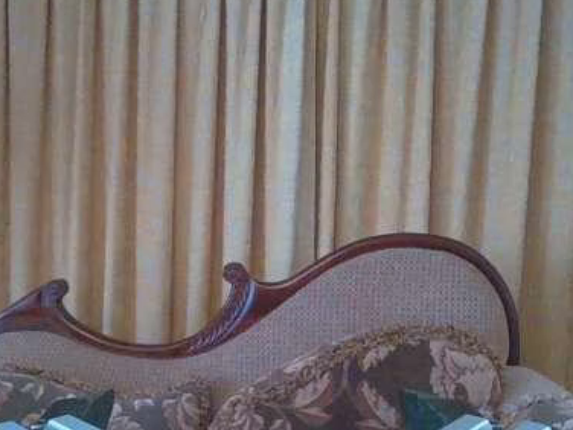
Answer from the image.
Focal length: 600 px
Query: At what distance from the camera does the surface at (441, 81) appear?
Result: About 2.32 m.
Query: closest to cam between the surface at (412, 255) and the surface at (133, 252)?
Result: The surface at (412, 255).
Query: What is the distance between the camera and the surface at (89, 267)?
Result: About 2.32 m.
